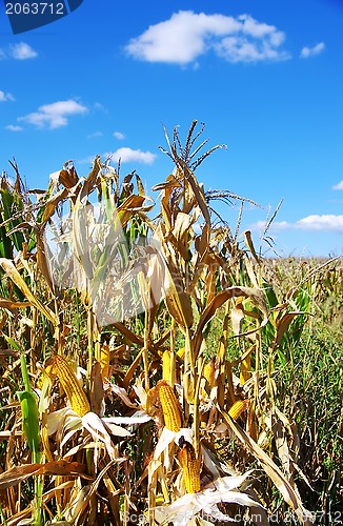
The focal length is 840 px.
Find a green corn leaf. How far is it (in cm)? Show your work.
Location: (31, 422)
Opposite edges: (25, 391), (37, 461)
Span in pixels = √((37 - 25)² + (461 - 391)²) = 71 px
Physical span ≈ 17.7 cm
Distance from the camera = focal length × physical span / span in pixels = 840 × 17.7 / 71 = 209.4 cm
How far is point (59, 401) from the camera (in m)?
2.578
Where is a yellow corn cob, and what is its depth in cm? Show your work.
Location: (71, 385)
Opposite edges: (55, 356), (85, 413)
Span in pixels = √((85 - 55)² + (413 - 356)²) = 64 px
Physical span ≈ 18.2 cm
Distance from the camera = focal length × physical span / span in pixels = 840 × 18.2 / 64 = 238.9 cm
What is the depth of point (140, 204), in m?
2.347
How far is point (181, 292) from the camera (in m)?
2.080
